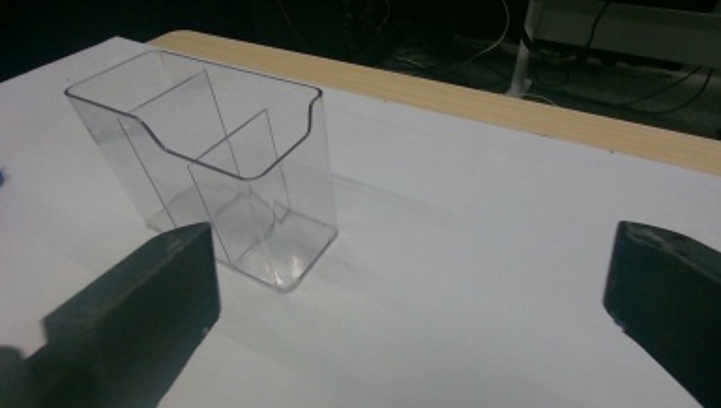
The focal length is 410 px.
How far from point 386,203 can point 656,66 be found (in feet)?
6.223

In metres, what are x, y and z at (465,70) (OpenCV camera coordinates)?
(0.456, -0.581, 1.760)

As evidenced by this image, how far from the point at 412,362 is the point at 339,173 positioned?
0.524ft

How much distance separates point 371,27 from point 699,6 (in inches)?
47.59

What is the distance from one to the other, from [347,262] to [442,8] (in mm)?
1556

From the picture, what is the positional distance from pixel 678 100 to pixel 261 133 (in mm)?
1845

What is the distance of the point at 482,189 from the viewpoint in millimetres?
294

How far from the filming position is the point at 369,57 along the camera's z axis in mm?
1788

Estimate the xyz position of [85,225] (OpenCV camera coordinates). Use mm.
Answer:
(-192, 15, 288)

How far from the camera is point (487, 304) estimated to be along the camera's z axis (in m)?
0.225

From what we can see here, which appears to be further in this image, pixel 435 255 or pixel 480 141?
pixel 480 141

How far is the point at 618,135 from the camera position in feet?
1.190

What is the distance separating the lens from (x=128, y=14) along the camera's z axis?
125.6 cm

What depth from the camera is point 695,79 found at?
160.7 cm

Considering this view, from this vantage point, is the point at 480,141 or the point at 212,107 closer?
the point at 212,107

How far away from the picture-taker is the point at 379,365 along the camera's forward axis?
0.202 meters

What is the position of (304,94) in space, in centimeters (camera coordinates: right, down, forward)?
(-2.8, -5.6, 21.0)

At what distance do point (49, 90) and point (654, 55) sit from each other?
1.551 m

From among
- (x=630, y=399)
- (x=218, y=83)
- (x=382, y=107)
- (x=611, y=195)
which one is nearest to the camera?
(x=630, y=399)

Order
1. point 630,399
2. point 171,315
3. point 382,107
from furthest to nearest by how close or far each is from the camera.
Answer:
point 382,107 → point 630,399 → point 171,315

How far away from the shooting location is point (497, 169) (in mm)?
310

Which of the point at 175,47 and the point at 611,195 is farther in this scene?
the point at 175,47

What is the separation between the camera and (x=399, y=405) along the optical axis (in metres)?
0.188
